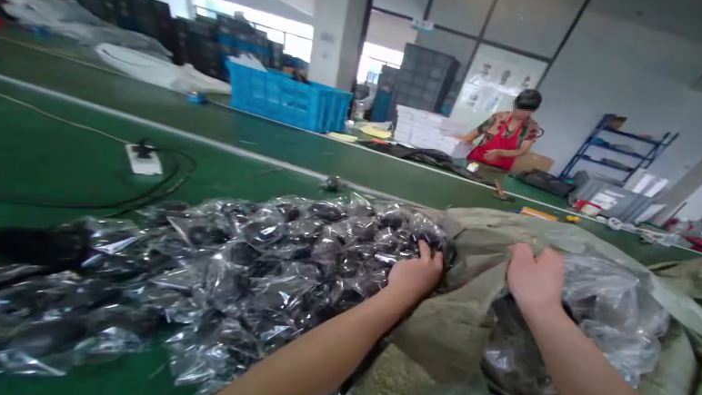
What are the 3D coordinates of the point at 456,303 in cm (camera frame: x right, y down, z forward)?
(12.2, 16.8, 30.0)

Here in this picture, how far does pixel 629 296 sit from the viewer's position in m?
0.35

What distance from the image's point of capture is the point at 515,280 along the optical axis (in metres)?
0.26

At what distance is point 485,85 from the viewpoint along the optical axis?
13.751ft

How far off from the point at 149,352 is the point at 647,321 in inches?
29.01

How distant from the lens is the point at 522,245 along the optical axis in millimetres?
280

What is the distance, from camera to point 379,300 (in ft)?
1.18

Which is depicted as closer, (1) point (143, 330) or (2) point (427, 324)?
(2) point (427, 324)

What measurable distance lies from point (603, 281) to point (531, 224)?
18.9cm

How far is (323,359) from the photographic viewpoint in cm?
25.4

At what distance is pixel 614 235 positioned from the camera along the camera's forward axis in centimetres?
113.7

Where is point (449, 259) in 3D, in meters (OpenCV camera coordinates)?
(0.182, 0.153, 0.497)

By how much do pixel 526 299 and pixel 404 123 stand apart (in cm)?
212.6

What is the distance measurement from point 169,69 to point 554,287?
2.40 m

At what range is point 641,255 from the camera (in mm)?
1030

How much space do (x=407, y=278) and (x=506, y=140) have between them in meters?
2.08

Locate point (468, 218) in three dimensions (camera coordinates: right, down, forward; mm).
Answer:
(207, 46, 475)

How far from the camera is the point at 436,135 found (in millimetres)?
2053

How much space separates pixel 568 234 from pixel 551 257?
23.3 cm
